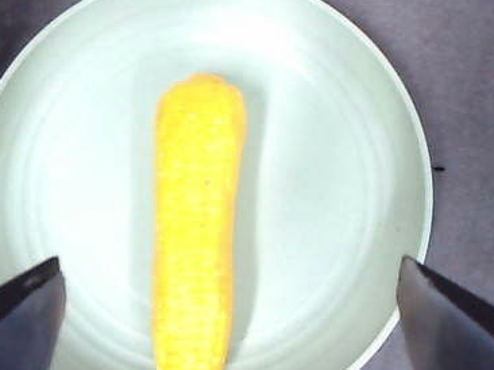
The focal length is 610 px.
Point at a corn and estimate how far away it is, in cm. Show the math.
Pixel: (201, 110)
Edges: (156, 237), (231, 240)
Span in the image = sqrt((231 - 156)^2 + (240 - 237)^2) = 75 px
Physical span ≈ 3.1 cm
Depth = focal length * physical span / span in the image = 610 * 3.1 / 75 = 25.2 cm
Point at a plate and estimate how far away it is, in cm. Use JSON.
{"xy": [334, 204], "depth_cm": 28.3}
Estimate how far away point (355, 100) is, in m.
0.285
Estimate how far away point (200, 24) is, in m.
0.293
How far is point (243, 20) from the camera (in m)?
0.291
